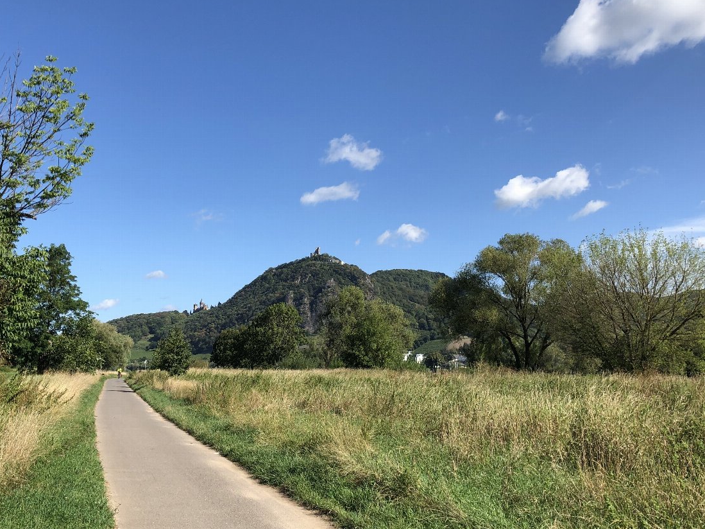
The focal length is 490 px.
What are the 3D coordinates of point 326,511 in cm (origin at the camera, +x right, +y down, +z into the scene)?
(-38, 338, 677)

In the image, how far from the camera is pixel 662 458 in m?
7.17

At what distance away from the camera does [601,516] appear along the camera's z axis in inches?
217

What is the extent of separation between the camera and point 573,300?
30.8 metres

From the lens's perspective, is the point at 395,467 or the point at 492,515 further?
the point at 395,467

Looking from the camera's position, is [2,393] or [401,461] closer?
[401,461]

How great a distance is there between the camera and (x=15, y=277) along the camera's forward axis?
13.6 meters

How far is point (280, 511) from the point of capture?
265 inches

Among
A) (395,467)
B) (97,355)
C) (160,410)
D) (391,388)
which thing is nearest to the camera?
(395,467)

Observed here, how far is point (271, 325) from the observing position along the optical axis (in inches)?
3008

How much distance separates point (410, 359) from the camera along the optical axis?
47.3 metres

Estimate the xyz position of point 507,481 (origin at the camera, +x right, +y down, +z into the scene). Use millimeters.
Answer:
(2135, 3011, 7083)

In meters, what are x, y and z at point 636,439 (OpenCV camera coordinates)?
(4.18, 2.59, 7.70)

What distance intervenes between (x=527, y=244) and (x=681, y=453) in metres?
34.2

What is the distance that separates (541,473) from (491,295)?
34.4 metres

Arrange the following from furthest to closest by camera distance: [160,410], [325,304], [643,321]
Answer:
[325,304]
[643,321]
[160,410]

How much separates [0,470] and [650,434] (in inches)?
380

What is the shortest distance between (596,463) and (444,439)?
283cm

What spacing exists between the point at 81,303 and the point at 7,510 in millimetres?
39658

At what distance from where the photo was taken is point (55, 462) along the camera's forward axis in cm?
893

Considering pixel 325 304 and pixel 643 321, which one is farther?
pixel 325 304

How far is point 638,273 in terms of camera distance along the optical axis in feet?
90.7

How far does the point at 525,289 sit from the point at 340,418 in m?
30.9
